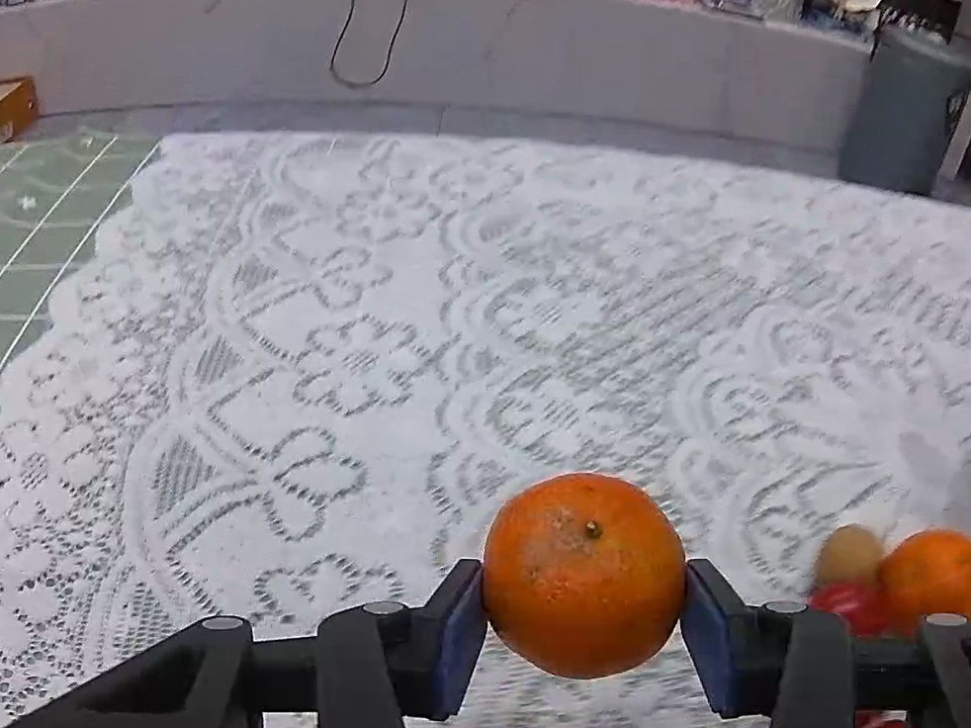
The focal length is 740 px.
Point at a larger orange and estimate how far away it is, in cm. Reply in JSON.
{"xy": [584, 565], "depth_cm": 13.0}
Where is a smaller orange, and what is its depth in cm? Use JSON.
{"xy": [925, 570], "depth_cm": 24.5}
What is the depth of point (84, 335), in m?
0.304
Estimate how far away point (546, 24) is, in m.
1.480
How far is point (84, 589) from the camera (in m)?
0.213
